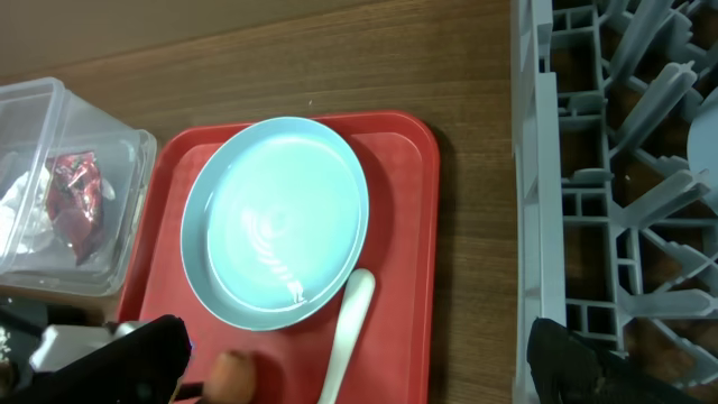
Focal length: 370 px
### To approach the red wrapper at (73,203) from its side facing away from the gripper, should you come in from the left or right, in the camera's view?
left

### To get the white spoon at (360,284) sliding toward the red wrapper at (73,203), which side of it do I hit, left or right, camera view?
right

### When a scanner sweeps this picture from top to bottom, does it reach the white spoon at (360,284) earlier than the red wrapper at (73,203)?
no

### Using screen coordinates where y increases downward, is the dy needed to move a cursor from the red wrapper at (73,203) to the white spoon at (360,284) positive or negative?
positive

